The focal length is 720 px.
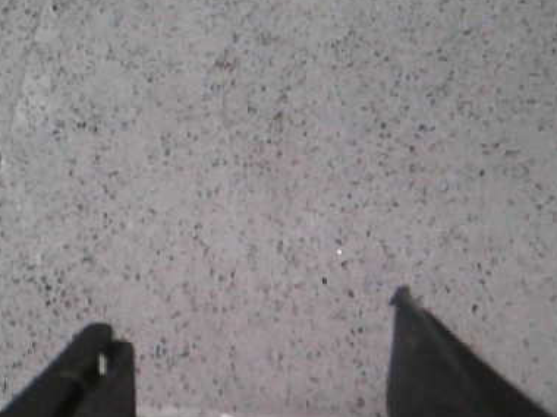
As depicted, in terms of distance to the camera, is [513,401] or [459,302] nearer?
[513,401]

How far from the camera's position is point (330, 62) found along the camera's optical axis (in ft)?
0.984

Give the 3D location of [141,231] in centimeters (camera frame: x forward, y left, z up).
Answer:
(26.5, 5.1, -0.9)

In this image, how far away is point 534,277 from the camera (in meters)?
0.256

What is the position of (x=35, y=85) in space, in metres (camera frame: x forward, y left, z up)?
(0.296, 0.101, 0.051)

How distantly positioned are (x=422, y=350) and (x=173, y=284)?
6.54 inches

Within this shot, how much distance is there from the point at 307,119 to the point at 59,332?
0.123 metres

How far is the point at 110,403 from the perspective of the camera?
10.2cm

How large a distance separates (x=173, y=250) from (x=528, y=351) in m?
0.125

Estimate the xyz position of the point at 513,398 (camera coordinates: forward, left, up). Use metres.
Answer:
(0.088, -0.027, -0.022)

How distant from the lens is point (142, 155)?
0.918 ft

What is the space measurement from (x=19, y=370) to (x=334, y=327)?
0.107 metres

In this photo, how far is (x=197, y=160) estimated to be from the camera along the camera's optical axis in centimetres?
27.9

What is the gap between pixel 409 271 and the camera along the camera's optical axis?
0.844ft

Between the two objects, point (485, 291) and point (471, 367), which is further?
point (485, 291)

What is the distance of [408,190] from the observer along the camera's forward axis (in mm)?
272

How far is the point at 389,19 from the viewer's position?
0.310 m

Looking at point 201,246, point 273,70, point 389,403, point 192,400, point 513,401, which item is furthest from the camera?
point 273,70

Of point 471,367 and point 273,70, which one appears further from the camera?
point 273,70

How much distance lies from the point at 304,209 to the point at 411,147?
5.0 cm

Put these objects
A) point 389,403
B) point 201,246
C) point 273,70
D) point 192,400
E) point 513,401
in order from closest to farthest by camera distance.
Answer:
point 513,401 < point 389,403 < point 192,400 < point 201,246 < point 273,70

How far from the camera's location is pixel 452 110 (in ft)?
0.946
